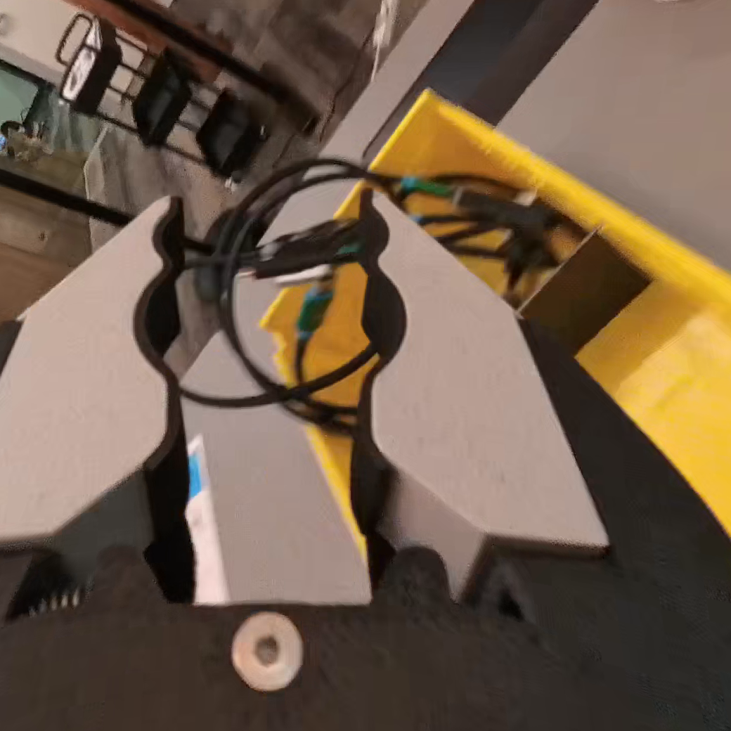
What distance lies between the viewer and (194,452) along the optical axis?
27.38 inches

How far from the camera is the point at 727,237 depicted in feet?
1.08

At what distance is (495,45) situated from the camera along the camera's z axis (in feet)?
1.50

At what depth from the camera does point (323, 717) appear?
0.05 metres

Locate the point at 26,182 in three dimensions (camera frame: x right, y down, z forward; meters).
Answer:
(-0.977, -0.522, 1.428)

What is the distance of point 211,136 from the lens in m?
2.17

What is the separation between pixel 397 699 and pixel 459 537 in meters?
0.02

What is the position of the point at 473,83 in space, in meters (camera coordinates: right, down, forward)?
(0.090, -0.242, 0.465)

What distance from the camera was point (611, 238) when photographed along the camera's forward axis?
29.8cm

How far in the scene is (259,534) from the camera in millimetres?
579

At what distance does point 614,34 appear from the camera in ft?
1.27

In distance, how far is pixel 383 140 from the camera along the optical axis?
53.4 cm

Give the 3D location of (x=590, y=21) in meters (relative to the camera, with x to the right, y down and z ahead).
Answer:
(0.161, -0.251, 0.401)

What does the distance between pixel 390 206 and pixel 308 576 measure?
44.8cm
